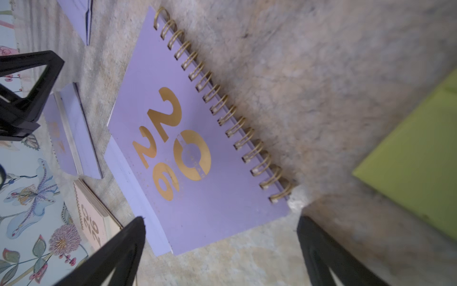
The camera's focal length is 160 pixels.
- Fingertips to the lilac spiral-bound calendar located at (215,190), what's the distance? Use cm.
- 2.8 centimetres
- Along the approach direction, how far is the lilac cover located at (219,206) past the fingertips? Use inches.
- 0.9 inches
